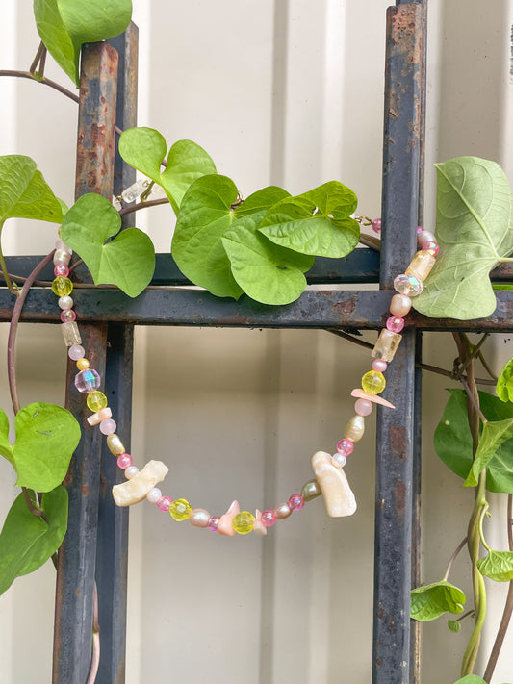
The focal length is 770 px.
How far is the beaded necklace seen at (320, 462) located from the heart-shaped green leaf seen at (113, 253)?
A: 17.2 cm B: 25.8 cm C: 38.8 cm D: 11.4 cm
D
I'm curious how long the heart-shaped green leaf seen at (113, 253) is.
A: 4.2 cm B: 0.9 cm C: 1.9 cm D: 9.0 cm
A
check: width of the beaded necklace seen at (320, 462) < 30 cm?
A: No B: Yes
B
